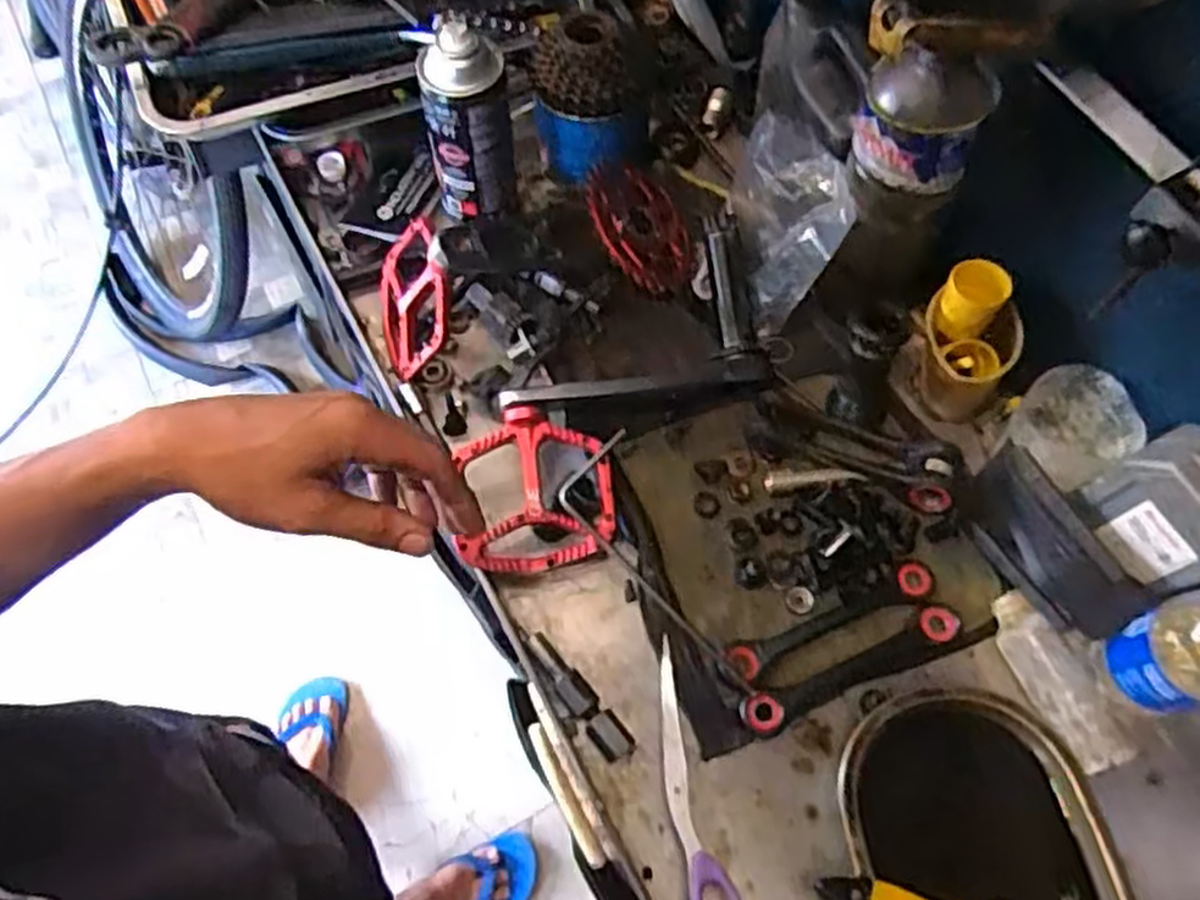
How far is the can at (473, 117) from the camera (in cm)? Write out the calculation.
Opposite edges: (452, 13), (485, 219)
True span ≈ 16.4 cm
Span in the image = √((485 − 452)² + (219 − 13)²) = 209 px
Focal length ≈ 880 px
Depth = focal length × true span / span in the image = 880 × 16.4 / 209 = 69.1 cm
